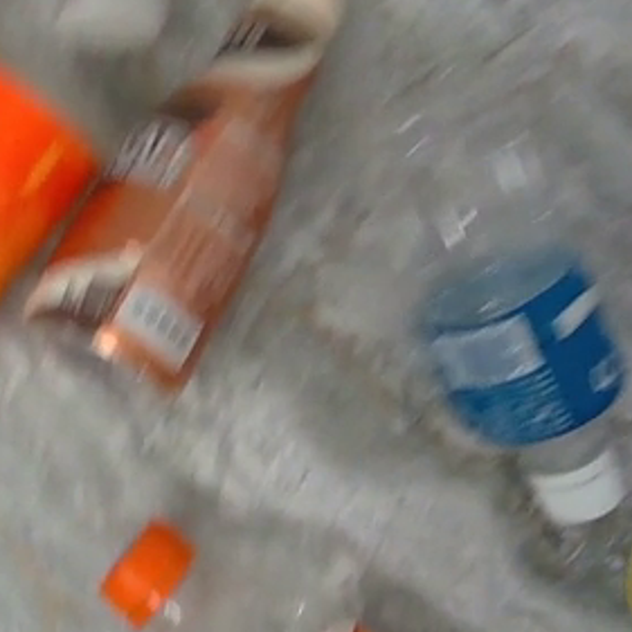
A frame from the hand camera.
> If this photo were flipped horizontally, left to right, would the orange cap at <154, 567> be on the left or right side of the bottle at <513, 331>?
[A] right
[B] left
[A] right
> Of the bottle at <513, 331> or the orange cap at <154, 567>, which one would someone be wrong to call the one on the right in this photo?
[A] the bottle
[B] the orange cap
[B] the orange cap
> Ranking the objects by how close they appear to the image's bottom edge, closest first, does the bottle at <513, 331> rank above the orange cap at <154, 567>?
[A] yes
[B] no
[B] no
